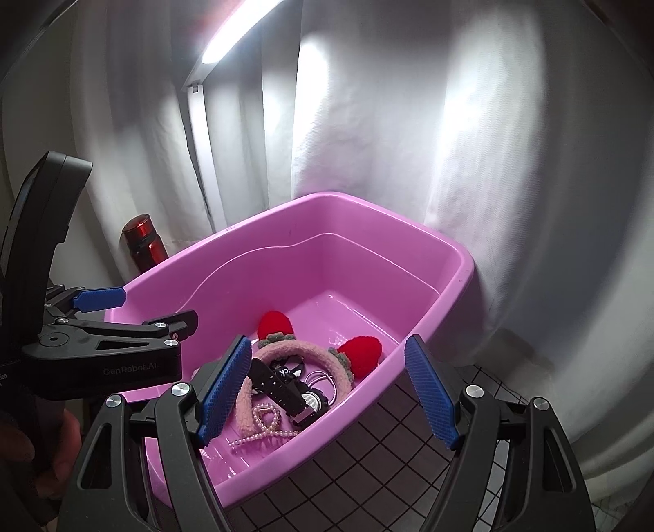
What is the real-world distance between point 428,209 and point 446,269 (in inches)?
3.16

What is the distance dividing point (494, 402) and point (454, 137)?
245 mm

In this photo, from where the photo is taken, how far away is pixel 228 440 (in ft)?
0.858

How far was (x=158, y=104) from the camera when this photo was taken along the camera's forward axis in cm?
28.5

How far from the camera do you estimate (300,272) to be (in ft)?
1.310

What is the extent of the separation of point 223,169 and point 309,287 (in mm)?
292

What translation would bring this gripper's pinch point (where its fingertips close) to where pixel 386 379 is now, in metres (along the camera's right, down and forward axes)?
(0.035, 0.026, 0.018)

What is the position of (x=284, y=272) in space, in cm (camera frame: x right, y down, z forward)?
(-6.7, -1.1, 37.7)

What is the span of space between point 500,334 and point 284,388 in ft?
0.976

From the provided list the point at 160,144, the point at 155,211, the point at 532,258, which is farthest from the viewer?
the point at 155,211

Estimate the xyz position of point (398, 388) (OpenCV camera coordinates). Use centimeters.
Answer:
(9.9, 15.5, 32.6)

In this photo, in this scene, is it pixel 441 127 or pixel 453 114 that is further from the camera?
pixel 441 127

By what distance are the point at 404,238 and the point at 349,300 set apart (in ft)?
0.541

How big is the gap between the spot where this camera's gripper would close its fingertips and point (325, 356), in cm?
20.7

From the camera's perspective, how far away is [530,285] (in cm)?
23.1

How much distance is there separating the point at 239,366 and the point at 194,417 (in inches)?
1.40

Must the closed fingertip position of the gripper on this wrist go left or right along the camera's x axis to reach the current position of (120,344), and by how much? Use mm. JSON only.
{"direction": "left", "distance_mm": 94}

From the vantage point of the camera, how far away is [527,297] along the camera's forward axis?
0.242m

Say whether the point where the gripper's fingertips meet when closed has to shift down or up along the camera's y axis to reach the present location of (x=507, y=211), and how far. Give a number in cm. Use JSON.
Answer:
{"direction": "up", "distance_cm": 9.6}

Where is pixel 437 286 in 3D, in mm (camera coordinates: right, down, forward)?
(132, 8, 287)

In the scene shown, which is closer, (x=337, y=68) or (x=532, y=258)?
(x=532, y=258)

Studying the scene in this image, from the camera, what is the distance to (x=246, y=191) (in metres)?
0.502

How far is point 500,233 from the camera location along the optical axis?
0.190 metres

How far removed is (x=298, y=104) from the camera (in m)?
0.280

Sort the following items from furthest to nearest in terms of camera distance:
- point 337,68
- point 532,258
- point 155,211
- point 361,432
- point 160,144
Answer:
point 155,211 > point 160,144 > point 361,432 > point 337,68 > point 532,258

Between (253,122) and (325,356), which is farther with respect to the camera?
(253,122)

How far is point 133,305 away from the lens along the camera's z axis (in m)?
0.220
